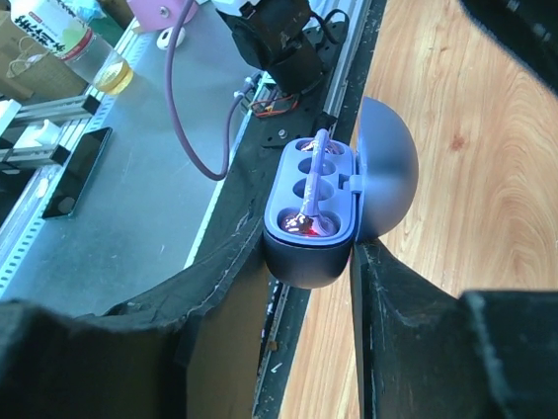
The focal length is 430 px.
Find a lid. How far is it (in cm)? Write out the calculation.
Pixel: (387, 156)
Edges: (358, 168), (418, 168)
Span in the image = 418 − 358 = 60 px
True span ≈ 1.8 cm
Distance from the camera = focal length × true span / span in the image = 430 × 1.8 / 60 = 12.9 cm
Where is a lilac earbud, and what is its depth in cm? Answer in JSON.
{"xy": [308, 223], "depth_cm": 12.0}
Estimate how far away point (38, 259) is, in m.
0.612
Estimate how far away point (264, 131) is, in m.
0.524
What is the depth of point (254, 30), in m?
0.420
